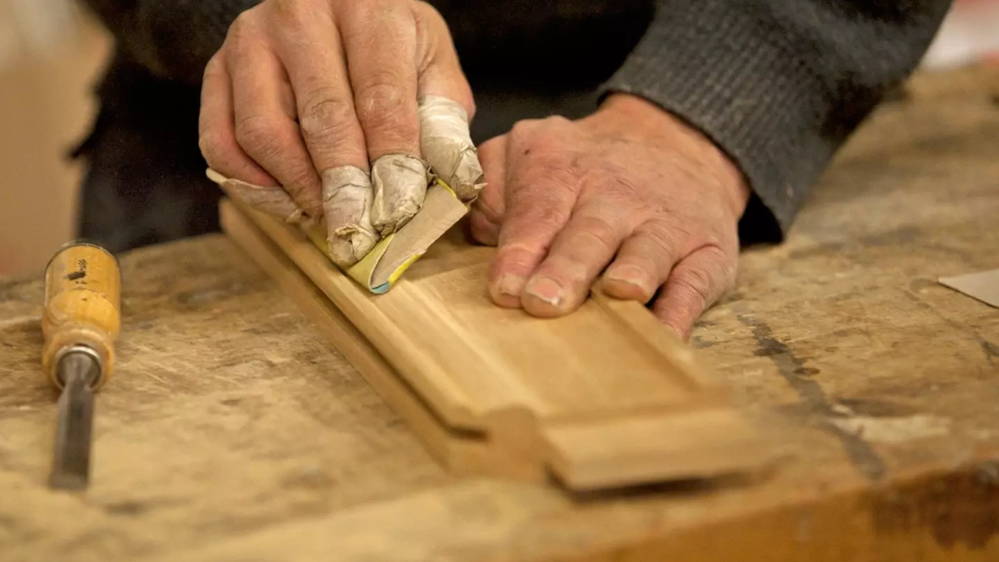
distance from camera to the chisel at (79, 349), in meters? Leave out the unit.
0.710

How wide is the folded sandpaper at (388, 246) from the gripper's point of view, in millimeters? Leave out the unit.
64

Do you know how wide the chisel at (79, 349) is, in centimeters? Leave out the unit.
3.2

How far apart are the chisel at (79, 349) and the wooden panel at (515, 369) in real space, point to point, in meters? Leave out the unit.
0.209

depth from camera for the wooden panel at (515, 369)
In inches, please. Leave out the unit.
26.7

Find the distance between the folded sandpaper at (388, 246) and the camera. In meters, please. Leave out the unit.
0.767

